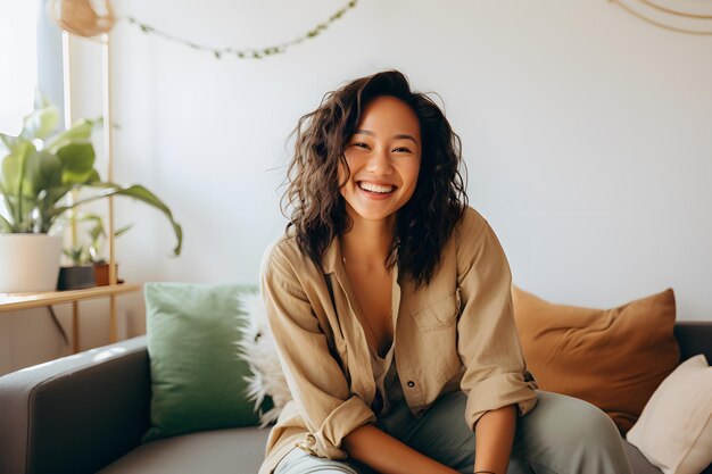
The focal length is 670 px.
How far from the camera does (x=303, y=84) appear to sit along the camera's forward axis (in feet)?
6.81

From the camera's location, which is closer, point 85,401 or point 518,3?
point 85,401

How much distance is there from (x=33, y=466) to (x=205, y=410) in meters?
0.48

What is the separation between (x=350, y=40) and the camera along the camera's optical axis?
6.72ft

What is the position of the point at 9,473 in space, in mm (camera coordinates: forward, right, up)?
(1209, -628, -429)

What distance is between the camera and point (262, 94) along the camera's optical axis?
2092 millimetres

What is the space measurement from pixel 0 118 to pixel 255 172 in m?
0.74

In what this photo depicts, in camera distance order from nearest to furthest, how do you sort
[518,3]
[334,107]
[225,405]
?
[334,107] < [225,405] < [518,3]

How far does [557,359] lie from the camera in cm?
169

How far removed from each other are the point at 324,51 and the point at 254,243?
2.09ft

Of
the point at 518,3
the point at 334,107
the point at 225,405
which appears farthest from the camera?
the point at 518,3

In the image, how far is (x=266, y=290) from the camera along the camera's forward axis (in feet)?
4.05

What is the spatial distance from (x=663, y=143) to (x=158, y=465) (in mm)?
1576

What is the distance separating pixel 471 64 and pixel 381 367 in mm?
1086

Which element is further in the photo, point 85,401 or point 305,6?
point 305,6

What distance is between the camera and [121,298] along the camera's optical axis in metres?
2.19

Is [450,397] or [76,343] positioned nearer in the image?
[450,397]

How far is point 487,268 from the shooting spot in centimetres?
126

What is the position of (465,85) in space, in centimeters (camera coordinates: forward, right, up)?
(200, 33, 45)

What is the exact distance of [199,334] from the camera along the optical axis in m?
1.70

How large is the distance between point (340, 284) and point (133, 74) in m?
1.28

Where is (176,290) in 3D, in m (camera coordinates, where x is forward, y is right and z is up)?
(1.79, -0.48, -0.14)

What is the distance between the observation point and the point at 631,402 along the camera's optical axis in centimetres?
164
